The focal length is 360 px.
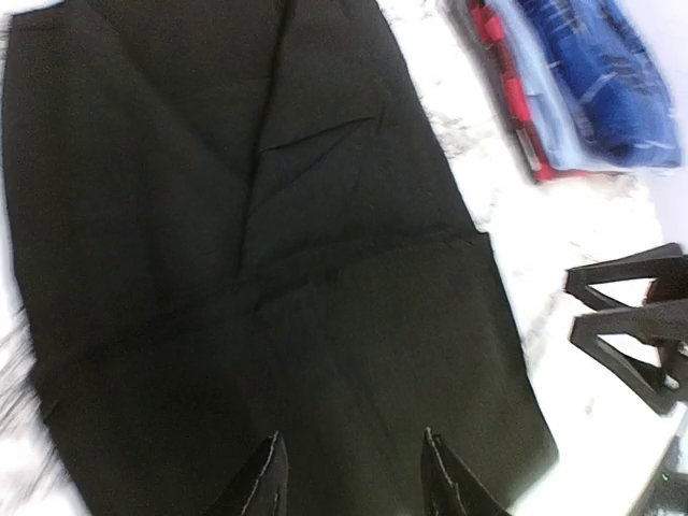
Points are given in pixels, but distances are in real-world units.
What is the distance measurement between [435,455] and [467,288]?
0.156m

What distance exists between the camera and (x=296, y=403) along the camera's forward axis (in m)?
0.166

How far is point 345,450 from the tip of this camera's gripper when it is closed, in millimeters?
88

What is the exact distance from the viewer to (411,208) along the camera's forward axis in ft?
0.688

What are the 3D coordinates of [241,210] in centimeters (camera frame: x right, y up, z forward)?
(-5.1, 2.6, 16.4)

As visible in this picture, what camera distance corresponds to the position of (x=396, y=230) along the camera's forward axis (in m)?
0.202

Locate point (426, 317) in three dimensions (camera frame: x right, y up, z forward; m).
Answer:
(0.043, -0.030, 0.204)

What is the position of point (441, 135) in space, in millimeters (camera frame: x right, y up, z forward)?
(66, 95, 249)

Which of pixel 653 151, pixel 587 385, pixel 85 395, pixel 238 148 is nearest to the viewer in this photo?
pixel 85 395

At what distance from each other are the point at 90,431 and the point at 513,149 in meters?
0.352

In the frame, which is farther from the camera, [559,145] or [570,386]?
[570,386]

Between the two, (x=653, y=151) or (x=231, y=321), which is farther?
(x=653, y=151)

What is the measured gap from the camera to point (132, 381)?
0.136 metres

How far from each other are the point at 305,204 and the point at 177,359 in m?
0.095

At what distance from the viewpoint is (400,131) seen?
214mm

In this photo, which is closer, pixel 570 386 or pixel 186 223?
pixel 186 223

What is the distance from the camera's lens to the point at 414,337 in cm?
19.9

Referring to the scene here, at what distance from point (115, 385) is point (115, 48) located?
0.583 feet

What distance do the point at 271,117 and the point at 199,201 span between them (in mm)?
58

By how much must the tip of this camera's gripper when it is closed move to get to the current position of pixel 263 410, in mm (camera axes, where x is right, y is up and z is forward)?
(-42, -15, 66)

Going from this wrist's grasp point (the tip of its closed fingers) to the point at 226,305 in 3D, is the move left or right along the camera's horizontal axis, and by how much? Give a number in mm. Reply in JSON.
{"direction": "left", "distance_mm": 58}

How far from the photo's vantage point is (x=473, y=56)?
29.1 cm

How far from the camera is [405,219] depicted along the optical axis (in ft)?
0.678

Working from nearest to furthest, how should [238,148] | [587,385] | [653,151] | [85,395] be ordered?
[85,395] < [238,148] < [653,151] < [587,385]

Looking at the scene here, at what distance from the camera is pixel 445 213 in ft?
0.746

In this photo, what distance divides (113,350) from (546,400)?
295 millimetres

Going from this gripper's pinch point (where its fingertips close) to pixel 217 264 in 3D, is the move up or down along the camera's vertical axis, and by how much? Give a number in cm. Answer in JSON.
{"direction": "up", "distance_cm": 5.3}
